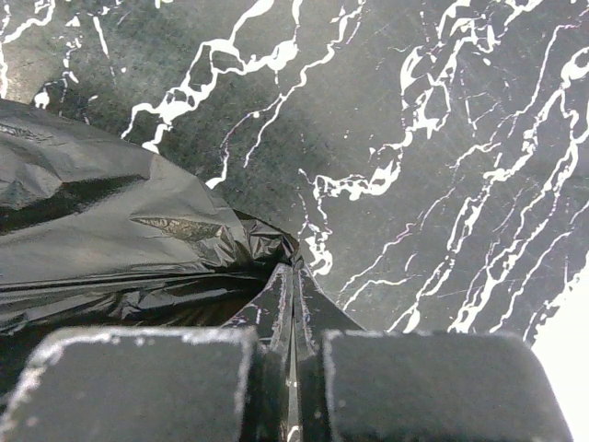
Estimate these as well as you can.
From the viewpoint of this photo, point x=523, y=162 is 29.2 centimeters away.
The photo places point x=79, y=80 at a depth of 18.7 centimeters.
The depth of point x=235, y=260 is 17.8 centimeters.
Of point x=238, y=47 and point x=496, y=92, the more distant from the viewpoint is point x=496, y=92.
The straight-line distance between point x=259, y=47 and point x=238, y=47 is 1.2 centimeters.
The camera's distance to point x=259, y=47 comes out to 21.0 centimeters.
